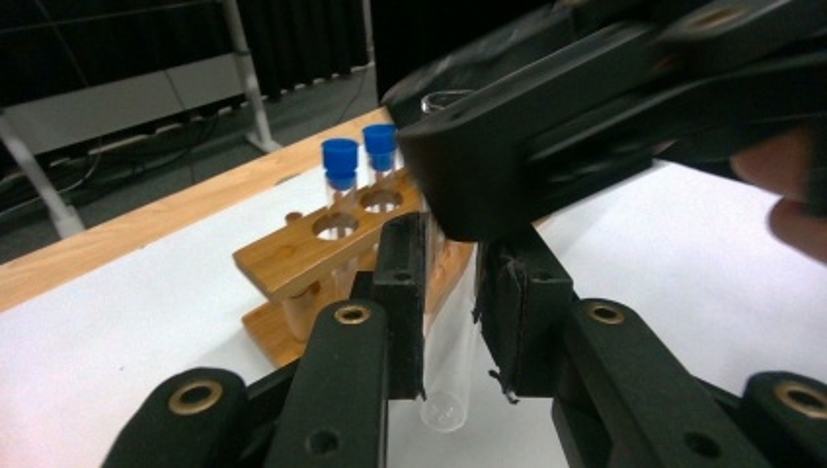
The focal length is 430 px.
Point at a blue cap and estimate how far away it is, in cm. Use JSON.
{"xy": [340, 149], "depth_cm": 18.3}
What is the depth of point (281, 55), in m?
2.152
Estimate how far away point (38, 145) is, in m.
1.304
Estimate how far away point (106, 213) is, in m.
1.477
